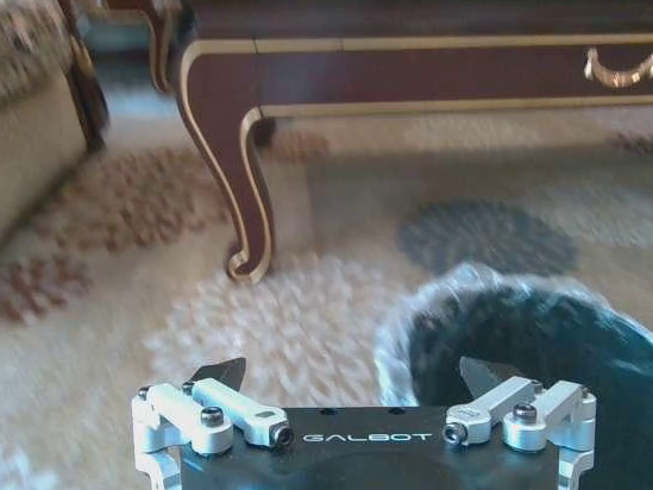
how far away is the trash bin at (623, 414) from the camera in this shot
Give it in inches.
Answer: 15 inches
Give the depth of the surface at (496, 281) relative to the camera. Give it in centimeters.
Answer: 43 centimeters
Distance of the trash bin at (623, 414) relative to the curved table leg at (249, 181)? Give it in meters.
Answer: 0.59 meters
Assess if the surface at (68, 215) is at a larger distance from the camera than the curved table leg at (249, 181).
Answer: yes
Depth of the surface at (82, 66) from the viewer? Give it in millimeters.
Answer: 1299 millimeters
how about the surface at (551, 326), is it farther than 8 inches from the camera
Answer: yes
